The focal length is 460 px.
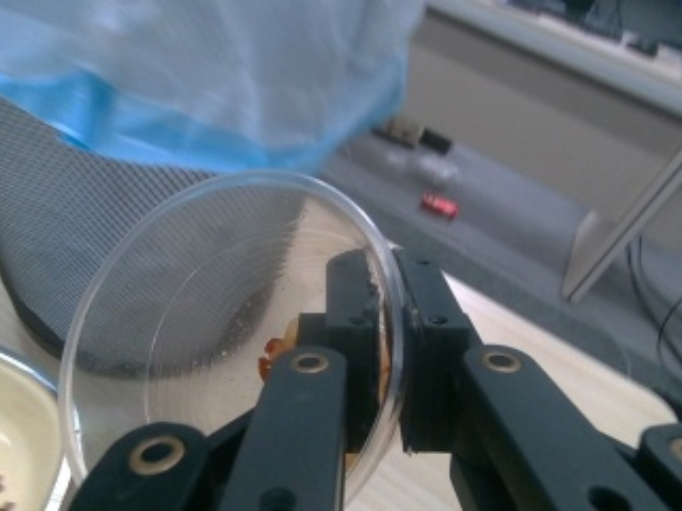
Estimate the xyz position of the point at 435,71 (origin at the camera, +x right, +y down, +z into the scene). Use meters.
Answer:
(0.301, -0.586, 1.474)

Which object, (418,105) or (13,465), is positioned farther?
(418,105)

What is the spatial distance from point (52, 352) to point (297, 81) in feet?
0.807

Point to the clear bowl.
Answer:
[224, 320]

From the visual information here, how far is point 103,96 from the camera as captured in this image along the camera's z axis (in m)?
0.148

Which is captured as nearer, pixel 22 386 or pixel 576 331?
pixel 22 386

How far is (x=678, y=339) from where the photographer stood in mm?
1632

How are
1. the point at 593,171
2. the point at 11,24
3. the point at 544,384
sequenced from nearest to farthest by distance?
the point at 544,384 → the point at 11,24 → the point at 593,171

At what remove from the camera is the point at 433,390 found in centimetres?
7.8

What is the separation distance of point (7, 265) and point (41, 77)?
170 mm

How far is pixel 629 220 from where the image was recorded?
1.397m

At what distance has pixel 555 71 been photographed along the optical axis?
51.59 inches

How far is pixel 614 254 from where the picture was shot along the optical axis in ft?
4.845

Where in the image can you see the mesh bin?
(96, 192)

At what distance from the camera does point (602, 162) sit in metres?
1.369

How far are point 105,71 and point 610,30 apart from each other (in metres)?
1.697

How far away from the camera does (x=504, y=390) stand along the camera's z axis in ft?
0.206

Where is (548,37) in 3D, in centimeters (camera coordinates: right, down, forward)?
(56.8, -59.8, 126.9)

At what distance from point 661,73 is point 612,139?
19.4 centimetres
